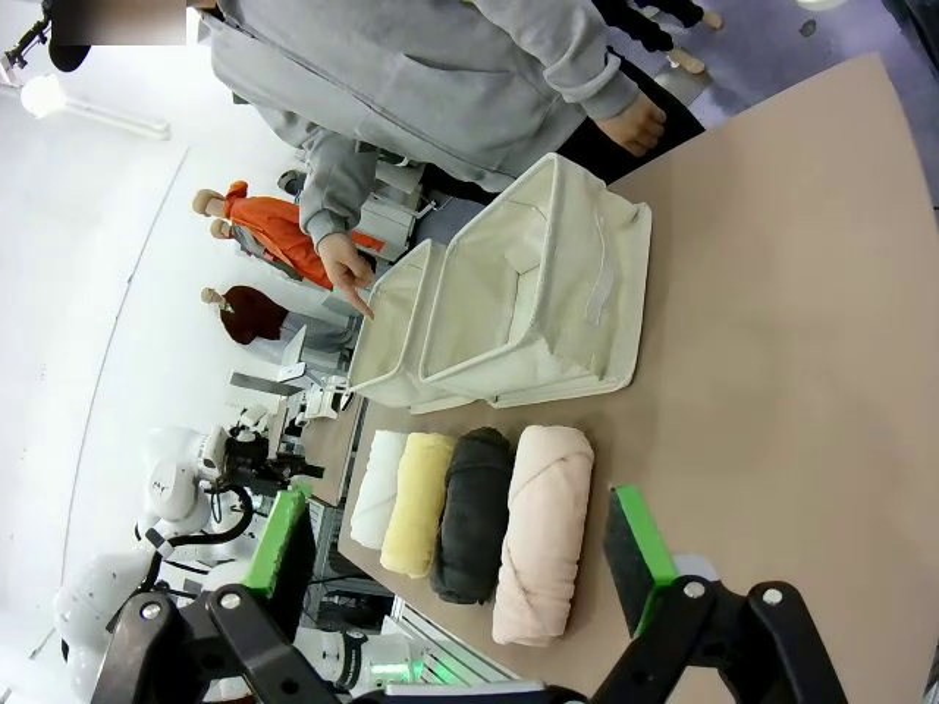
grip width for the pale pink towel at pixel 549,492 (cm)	7
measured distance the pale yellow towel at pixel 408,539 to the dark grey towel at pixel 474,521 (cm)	18
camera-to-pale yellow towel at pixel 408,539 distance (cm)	73
